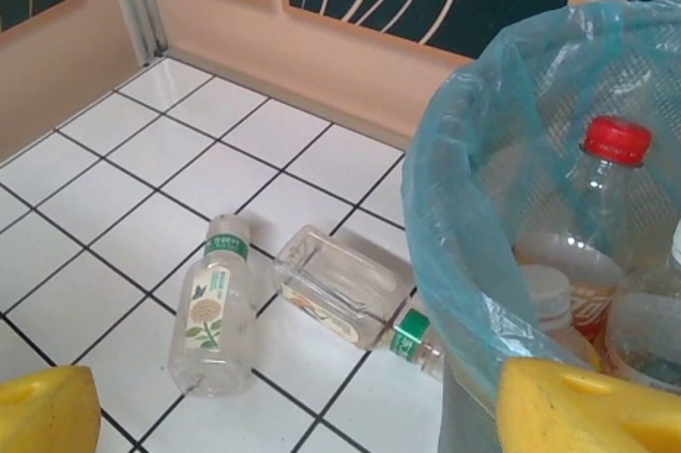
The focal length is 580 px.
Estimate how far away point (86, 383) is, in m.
0.090
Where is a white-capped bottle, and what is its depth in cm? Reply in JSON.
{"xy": [212, 341], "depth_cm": 43.3}
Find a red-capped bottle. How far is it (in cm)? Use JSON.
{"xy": [576, 233], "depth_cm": 33.9}
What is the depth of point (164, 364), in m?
0.489
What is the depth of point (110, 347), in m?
0.507
